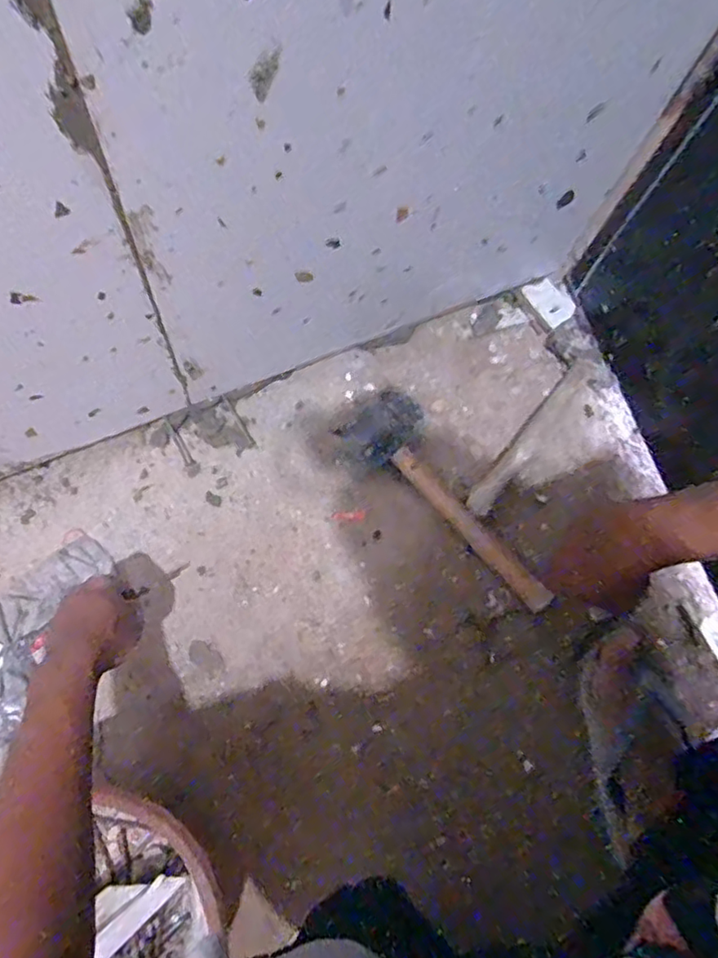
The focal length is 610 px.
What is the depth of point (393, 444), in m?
0.67
